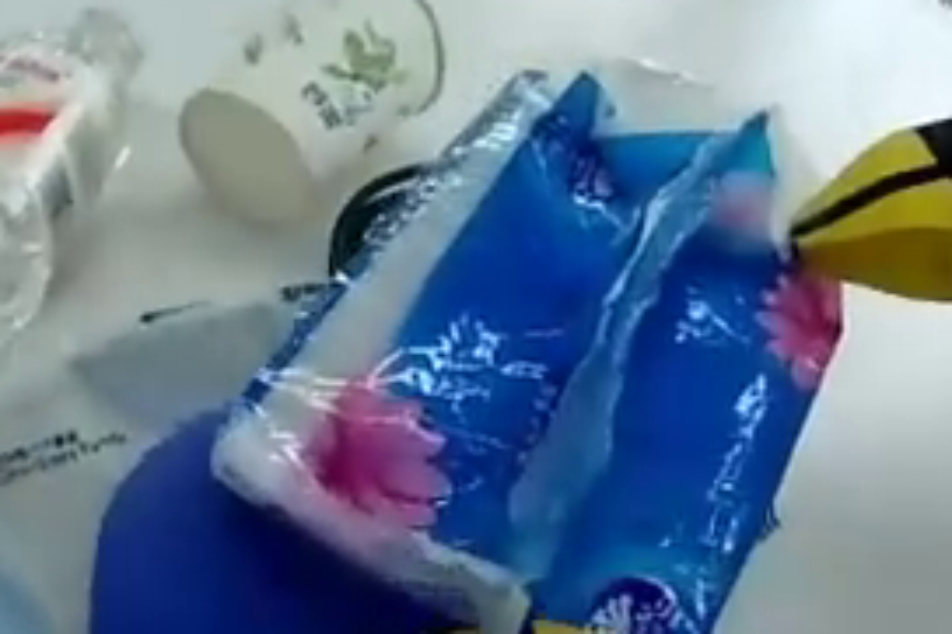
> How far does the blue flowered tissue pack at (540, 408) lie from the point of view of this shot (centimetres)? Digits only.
14.1
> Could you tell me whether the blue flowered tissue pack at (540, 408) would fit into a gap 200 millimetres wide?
yep
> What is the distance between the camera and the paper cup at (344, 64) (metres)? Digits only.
0.219
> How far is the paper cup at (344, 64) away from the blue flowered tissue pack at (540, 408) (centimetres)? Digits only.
13.7
